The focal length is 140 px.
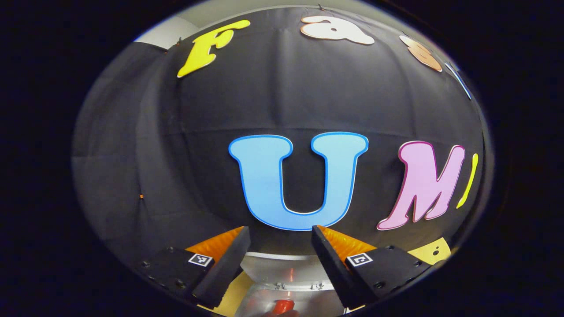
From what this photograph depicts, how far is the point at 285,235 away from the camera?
0.408m

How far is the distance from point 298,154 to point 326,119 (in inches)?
4.24

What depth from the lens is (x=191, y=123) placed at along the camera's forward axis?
35.8cm

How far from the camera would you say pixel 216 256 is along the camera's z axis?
7.3 centimetres

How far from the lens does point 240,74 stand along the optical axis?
29.9 cm

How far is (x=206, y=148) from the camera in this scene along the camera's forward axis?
1.189 feet

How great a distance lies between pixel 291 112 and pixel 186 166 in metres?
0.385

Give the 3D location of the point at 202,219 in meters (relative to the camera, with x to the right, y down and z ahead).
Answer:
(-0.334, 0.267, 0.470)

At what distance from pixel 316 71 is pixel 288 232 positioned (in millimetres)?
519

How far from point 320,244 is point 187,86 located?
57.9 centimetres

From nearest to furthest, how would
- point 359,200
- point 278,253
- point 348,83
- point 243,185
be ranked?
point 348,83 → point 359,200 → point 243,185 → point 278,253

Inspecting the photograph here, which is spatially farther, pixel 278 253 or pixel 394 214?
pixel 278 253

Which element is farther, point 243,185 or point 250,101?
point 243,185

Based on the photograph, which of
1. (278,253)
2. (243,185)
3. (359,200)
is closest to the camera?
(359,200)

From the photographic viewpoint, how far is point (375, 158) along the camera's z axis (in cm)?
27.4

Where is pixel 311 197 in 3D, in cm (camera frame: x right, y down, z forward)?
(7.0, 9.4, 32.6)

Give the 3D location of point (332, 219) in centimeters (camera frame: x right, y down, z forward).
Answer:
(13.2, 16.9, 32.8)

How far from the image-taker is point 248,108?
313mm

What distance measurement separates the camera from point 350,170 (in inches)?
11.52

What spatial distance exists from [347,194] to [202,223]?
0.560 m

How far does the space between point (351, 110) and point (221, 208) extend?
0.498m

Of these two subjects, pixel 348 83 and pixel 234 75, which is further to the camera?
pixel 234 75

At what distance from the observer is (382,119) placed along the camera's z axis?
0.253 m
